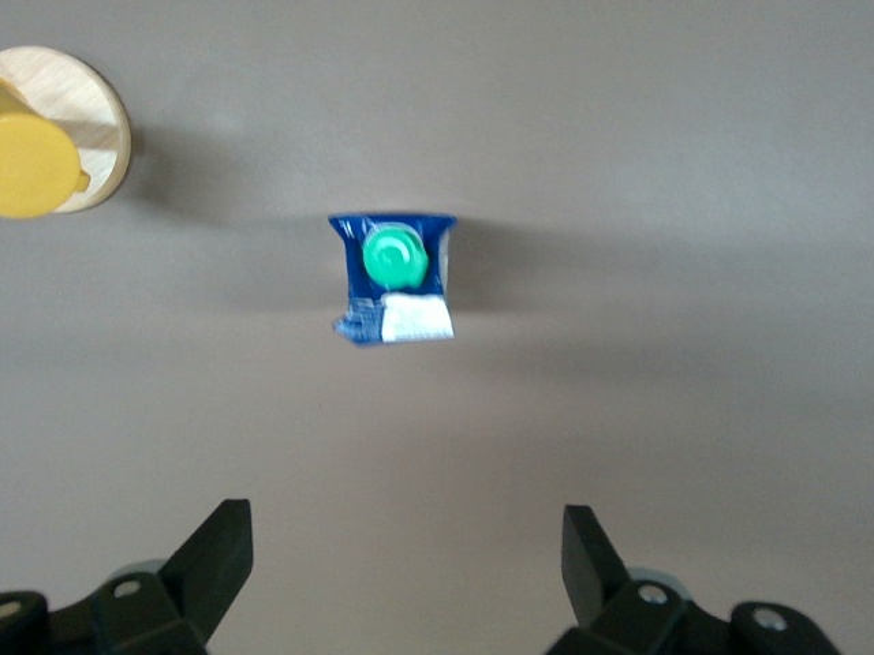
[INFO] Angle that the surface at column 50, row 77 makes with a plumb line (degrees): 87 deg
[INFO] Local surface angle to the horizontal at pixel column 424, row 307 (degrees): 11 deg
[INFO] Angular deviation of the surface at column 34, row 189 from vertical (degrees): 30 deg
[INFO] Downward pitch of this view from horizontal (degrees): 78 deg
